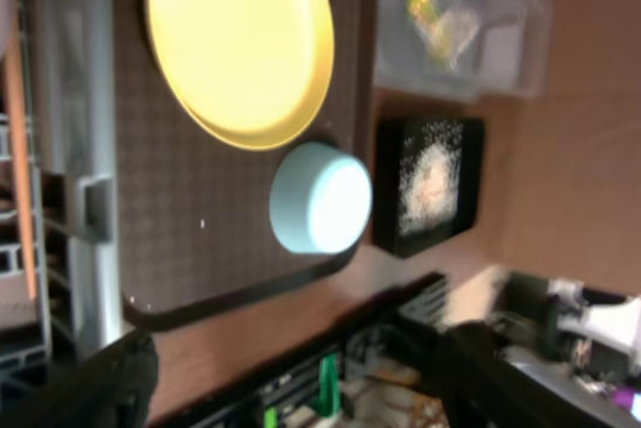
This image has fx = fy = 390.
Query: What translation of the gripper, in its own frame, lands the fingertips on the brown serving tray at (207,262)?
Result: Left by 7.3 cm / down by 11.1 cm / forward by 21.0 cm
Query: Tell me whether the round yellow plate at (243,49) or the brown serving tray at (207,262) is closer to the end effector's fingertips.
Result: The brown serving tray
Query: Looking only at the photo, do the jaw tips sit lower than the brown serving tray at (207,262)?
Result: Yes
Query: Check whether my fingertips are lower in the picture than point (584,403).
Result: No
